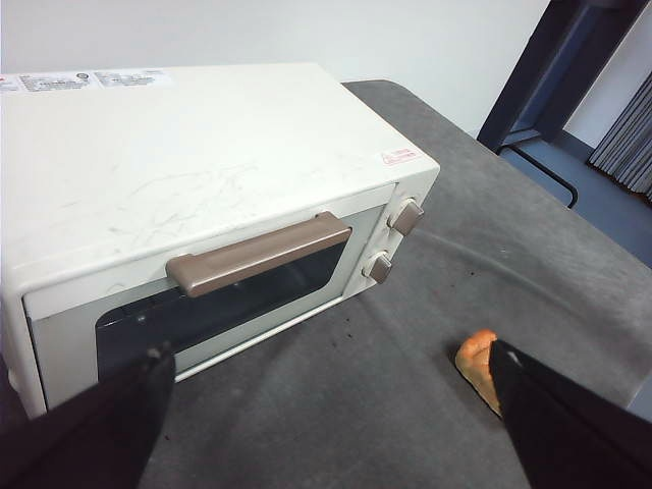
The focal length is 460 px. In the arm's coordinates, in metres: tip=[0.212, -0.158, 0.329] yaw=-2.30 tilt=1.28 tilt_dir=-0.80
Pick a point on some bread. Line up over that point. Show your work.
Bread: pixel (477, 362)
Where the gripper would land: below the picture
Offset right in the picture ~ 0.233 m
Offset up in the picture ~ 0.251 m
Picture right, in the arm's axes = (cos(yaw), sin(yaw)) = (cos(-2.30), sin(-2.30)) = (-0.666, -0.746)
Picture up, in the arm's axes = (-sin(yaw), cos(yaw)) = (0.746, -0.666)
Move = offset right * picture right + offset up * picture up = 0.233 * (-0.666, -0.746) + 0.251 * (0.746, -0.666) = (0.032, -0.341) m
Target = tip + move = (0.212, -0.158) + (0.032, -0.341) = (0.244, -0.499) m
Length of the move = sqrt(0.032**2 + (-0.341)**2) = 0.342 m
Lined up before the move (within 0.02 m)? 0.342 >= 0.02, so no
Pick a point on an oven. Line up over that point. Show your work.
Oven: pixel (204, 174)
Where the gripper would land: below the picture
Offset right in the picture ~ -0.075 m
Offset up in the picture ~ 0.210 m
Picture right, in the arm's axes = (cos(yaw), sin(yaw)) = (cos(-2.30), sin(-2.30)) = (-0.666, -0.746)
Picture up, in the arm's axes = (-sin(yaw), cos(yaw)) = (0.746, -0.666)
Move = offset right * picture right + offset up * picture up = -0.075 * (-0.666, -0.746) + 0.210 * (0.746, -0.666) = (0.207, -0.084) m
Target = tip + move = (0.212, -0.158) + (0.207, -0.084) = (0.419, -0.242) m
Length of the move = sqrt(0.207**2 + (-0.084)**2) = 0.223 m
Lined up before the move (within 0.02 m)? 0.223 >= 0.02, so no
